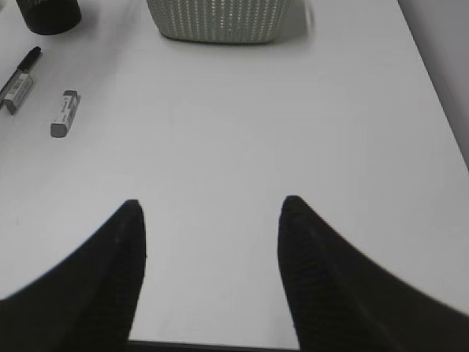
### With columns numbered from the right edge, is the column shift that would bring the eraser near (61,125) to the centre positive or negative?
negative

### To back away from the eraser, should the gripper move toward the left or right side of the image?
right

